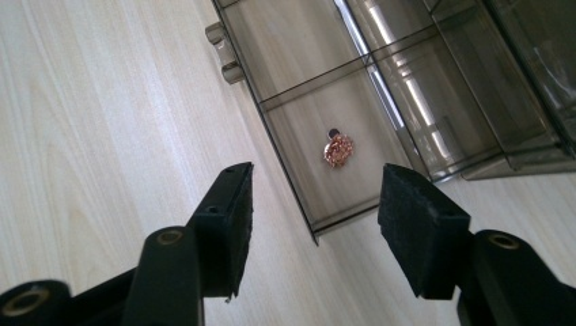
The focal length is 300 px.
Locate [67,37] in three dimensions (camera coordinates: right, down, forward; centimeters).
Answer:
(-14.1, -8.0, 18.8)

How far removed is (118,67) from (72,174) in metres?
0.07

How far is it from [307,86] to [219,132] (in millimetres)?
59

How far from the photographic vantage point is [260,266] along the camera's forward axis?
16.9cm

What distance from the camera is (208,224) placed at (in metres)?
0.07

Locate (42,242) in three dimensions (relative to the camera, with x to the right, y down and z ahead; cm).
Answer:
(-14.8, 4.8, 17.7)

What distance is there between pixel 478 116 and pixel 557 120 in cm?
7.4

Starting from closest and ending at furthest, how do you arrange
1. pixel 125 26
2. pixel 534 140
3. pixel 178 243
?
pixel 178 243
pixel 534 140
pixel 125 26

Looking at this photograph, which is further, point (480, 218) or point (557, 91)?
point (480, 218)

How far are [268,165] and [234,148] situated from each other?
0.02 m

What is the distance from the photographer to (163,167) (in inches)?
6.97

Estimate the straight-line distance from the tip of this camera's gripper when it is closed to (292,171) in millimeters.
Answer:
60

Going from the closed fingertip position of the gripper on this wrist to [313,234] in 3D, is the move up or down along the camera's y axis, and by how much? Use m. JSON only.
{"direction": "down", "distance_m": 0.033}

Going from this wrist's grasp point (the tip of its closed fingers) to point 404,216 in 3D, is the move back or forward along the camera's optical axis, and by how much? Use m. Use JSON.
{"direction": "back", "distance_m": 0.029}

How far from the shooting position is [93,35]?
187mm

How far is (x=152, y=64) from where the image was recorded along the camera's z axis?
0.18 meters

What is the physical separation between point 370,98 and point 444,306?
0.12 metres

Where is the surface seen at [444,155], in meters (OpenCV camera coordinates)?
(0.090, -0.004, 0.167)

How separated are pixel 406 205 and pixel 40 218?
209 mm

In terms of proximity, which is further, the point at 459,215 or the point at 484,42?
the point at 484,42

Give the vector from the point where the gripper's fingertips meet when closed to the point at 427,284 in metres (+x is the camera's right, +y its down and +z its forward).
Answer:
(0.026, 0.024, -0.040)

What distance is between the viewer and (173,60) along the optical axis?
0.18m

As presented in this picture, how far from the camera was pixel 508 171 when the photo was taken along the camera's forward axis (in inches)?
5.24

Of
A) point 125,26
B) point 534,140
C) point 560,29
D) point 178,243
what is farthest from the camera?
point 125,26

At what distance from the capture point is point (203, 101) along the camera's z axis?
7.05 inches

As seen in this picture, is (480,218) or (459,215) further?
(480,218)

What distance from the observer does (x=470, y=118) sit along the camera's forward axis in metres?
0.17
